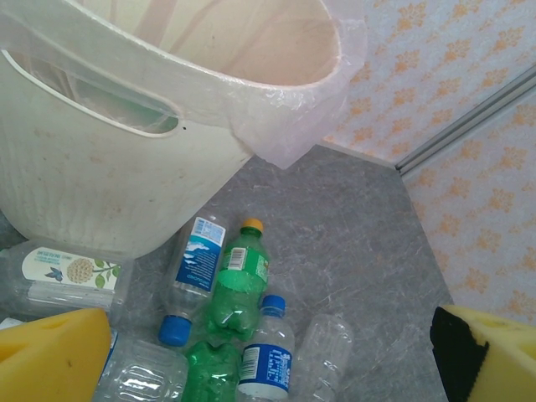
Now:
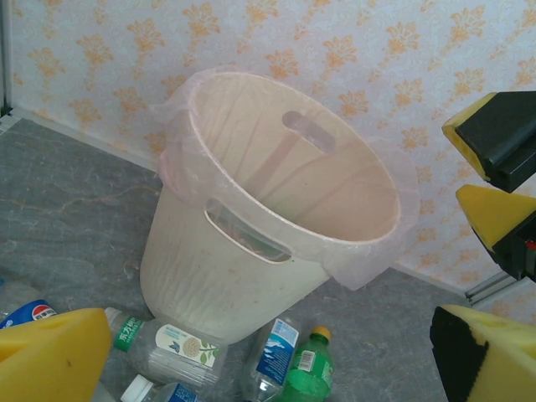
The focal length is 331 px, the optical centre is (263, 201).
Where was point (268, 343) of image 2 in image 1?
[188, 247]
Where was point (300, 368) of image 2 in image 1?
[230, 267]
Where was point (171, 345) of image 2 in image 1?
[48, 273]
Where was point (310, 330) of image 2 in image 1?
[240, 224]
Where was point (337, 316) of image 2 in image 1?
[270, 205]
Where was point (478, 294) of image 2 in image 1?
[407, 165]
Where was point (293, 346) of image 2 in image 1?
[220, 245]
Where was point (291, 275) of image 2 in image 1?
[189, 153]
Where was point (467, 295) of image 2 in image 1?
[397, 167]
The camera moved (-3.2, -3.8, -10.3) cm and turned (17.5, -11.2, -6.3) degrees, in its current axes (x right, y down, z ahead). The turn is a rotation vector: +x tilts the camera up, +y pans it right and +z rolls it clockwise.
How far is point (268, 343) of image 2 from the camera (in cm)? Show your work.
Same point in image 1: (188, 247)
Lens distortion: small
Without the rotation = (188, 247) rotated by (-17.5, 11.2, 6.3) degrees = (240, 350)
Disparity in x = 240 − 268 = -28 px
Pixels from centre = 240 − 263 = -23 px
Depth = (focal length × move right − pixels from centre × move ahead) / disparity = (331 × (-3.2) − (-23) × (-10.3)) / (-28) = (-1059.2 − 236.9) / (-28) = -1296.1 / (-28) = 46.3 cm
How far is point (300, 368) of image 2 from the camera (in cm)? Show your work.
Same point in image 1: (230, 267)
Lens distortion: small
Without the rotation = (230, 267) rotated by (-17.5, 11.2, 6.3) degrees = (281, 382)
Disparity in x = 281 − 300 = -19 px
Pixels from centre = 281 − 263 = 18 px
Depth = (focal length × move right − pixels from centre × move ahead) / disparity = (331 × (-3.2) − 18 × (-10.3)) / (-19) = (-1059.2 − (-185.4)) / (-19) = -873.8 / (-19) = 46.0 cm
